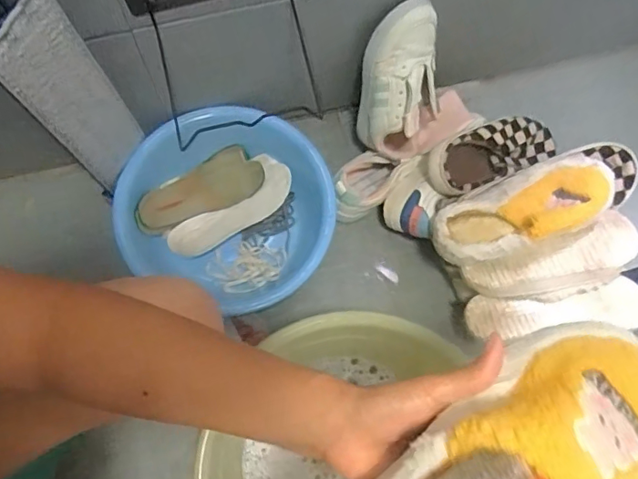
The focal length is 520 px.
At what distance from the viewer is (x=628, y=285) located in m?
0.774

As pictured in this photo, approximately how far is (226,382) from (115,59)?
20.70 inches

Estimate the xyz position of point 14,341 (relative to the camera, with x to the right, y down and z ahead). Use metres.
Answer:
(-0.178, 0.059, 0.285)

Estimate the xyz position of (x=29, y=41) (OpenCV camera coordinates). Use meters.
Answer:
(-0.305, -0.207, 0.529)

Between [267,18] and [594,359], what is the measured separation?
571mm

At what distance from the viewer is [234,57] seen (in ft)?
2.480

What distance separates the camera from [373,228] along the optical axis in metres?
0.890

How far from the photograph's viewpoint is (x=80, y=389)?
1.037 ft

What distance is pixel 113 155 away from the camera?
2.437 feet

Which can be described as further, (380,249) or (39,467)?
(380,249)

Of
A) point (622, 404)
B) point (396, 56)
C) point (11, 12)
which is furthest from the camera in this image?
point (396, 56)

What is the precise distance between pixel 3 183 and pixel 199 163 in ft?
1.078

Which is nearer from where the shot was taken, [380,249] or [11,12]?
[11,12]

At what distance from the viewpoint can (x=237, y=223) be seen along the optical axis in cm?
84.6

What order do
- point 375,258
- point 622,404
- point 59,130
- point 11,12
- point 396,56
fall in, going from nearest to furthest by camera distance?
1. point 622,404
2. point 11,12
3. point 59,130
4. point 396,56
5. point 375,258

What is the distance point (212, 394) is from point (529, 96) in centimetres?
80.4

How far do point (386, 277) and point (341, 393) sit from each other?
0.551 meters

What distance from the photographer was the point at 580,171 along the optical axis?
74.6 centimetres

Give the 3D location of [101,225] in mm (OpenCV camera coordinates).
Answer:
(-386, -24, 887)

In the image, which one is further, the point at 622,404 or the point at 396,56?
the point at 396,56

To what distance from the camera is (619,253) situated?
0.753 metres

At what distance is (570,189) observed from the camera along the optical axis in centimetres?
74.5

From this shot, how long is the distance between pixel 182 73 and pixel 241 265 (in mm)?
305
